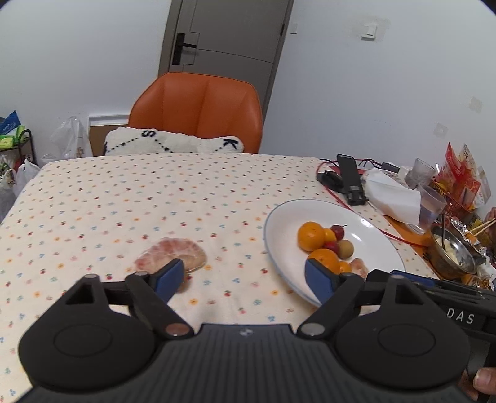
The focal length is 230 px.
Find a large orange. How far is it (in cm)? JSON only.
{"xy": [310, 232], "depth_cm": 28.3}
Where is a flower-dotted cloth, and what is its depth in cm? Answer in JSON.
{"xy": [86, 216], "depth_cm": 26.8}
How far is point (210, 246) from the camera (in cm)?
27.9
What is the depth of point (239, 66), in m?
1.471
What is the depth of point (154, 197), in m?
0.338
